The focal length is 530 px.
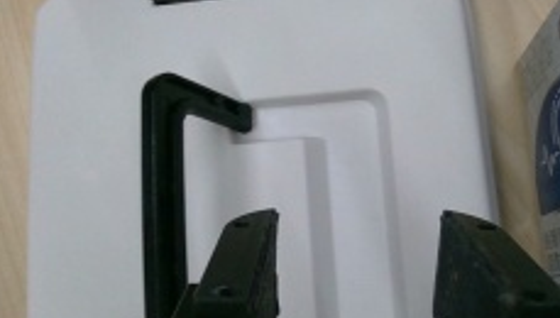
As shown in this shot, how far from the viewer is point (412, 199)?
191 millimetres

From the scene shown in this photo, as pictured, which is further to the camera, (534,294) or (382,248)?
(382,248)

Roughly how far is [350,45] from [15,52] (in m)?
0.16

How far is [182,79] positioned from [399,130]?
0.08 metres

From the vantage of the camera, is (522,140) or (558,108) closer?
(558,108)

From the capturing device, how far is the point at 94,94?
216mm

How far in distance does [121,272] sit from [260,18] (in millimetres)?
111

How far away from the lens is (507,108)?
0.22 meters

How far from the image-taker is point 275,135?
0.20 m

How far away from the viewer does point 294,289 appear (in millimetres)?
190

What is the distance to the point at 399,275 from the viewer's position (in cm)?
18.7

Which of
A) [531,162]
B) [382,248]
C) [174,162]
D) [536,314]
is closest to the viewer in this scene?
[536,314]

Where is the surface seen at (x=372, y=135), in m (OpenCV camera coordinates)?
(0.035, -0.008, 0.199)

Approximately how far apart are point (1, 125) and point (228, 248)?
20.2 cm

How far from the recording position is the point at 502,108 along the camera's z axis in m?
0.22

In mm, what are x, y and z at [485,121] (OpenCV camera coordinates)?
(77, -14, 199)

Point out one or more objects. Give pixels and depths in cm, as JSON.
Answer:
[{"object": "black handle", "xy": [165, 177], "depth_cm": 16.2}]

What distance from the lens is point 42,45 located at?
0.736 feet
